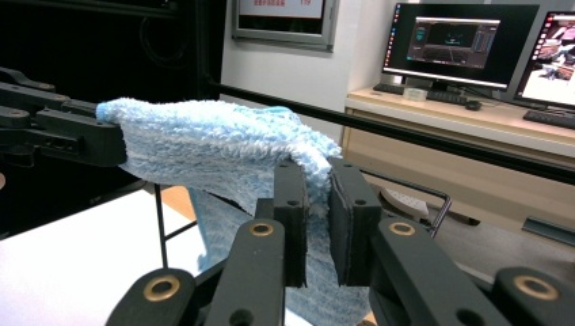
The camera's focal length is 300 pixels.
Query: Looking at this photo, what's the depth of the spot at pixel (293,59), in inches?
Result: roughly 57.6 inches
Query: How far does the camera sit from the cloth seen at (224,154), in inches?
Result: roughly 5.2 inches
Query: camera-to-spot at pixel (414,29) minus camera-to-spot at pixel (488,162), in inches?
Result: roughly 26.0 inches
